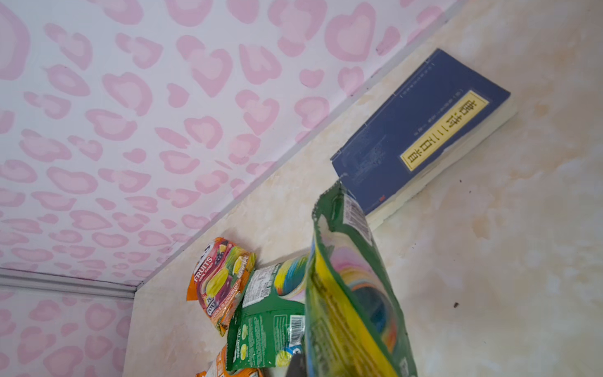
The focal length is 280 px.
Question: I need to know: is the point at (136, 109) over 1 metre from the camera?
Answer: No

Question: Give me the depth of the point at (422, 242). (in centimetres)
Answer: 28.1 centimetres

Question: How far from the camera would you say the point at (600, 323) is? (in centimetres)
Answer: 17.5 centimetres

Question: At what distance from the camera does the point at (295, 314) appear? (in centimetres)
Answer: 32.1 centimetres

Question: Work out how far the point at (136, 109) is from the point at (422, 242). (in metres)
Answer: 0.436 metres

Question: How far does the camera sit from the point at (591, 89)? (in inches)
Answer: 9.0 inches

